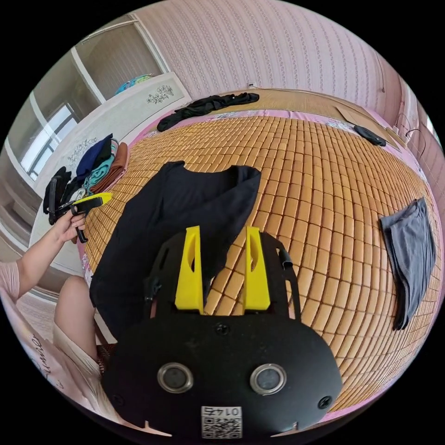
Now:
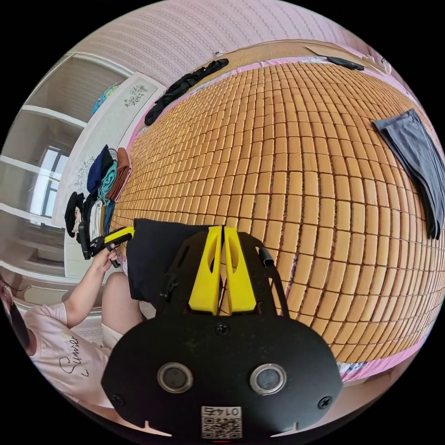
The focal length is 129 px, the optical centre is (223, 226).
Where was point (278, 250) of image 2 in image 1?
hidden
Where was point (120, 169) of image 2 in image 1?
[114, 167]
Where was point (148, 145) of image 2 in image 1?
[151, 154]
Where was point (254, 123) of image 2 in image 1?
[266, 186]
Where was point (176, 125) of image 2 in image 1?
[185, 147]
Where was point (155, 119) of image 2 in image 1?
[168, 129]
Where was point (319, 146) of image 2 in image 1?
[323, 239]
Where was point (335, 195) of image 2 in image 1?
[322, 296]
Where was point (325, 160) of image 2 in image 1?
[324, 257]
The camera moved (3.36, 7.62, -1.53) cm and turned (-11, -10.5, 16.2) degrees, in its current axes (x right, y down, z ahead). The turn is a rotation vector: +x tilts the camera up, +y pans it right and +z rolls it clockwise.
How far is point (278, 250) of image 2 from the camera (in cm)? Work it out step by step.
In image 1: hidden, so can't triangulate
Depth by eye ≈ 17.8 cm
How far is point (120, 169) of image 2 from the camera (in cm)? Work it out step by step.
In image 1: (114, 167)
Lens distortion: too large to triangulate
Depth by eye ≈ 56.2 cm
